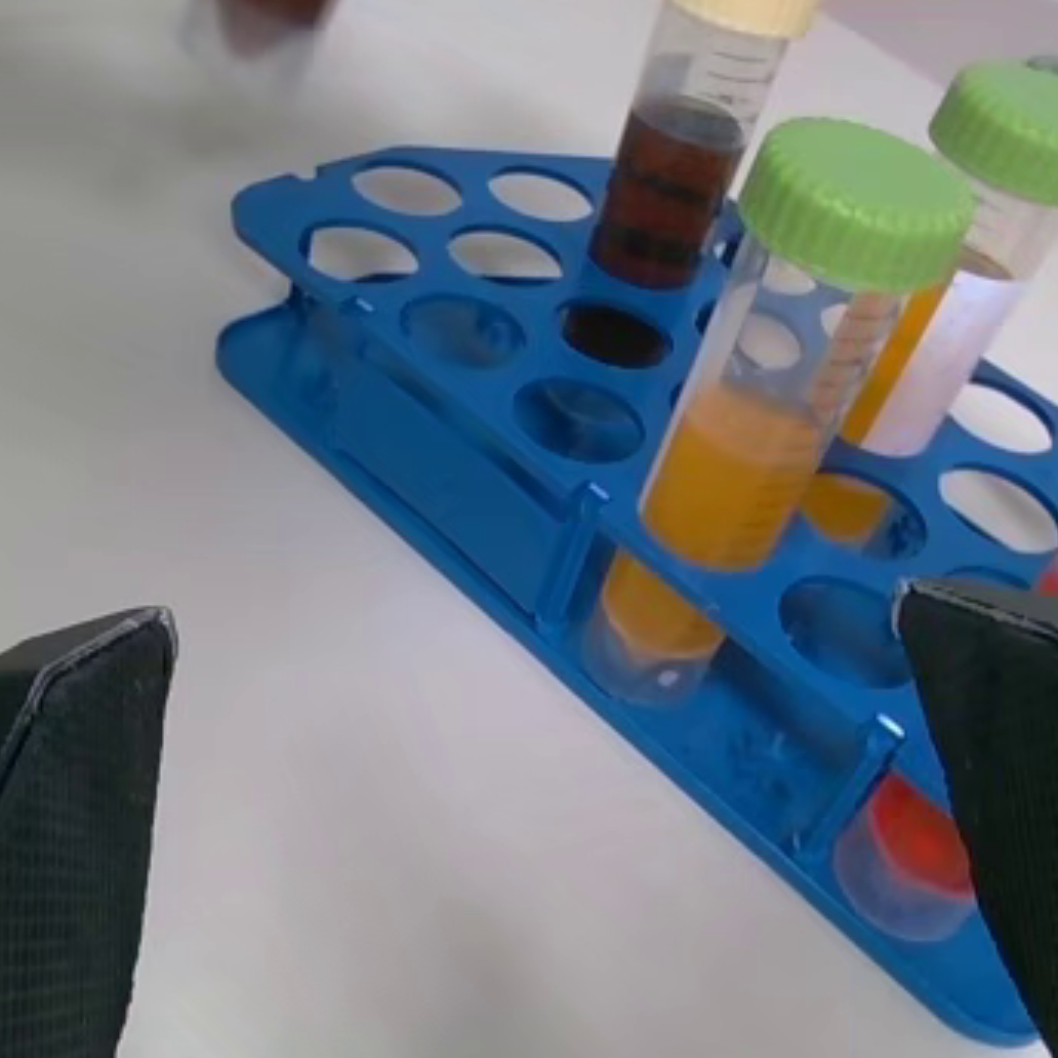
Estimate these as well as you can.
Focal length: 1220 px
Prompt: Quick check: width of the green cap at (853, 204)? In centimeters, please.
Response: 3.3 cm

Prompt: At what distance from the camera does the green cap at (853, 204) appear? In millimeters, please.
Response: 180 mm

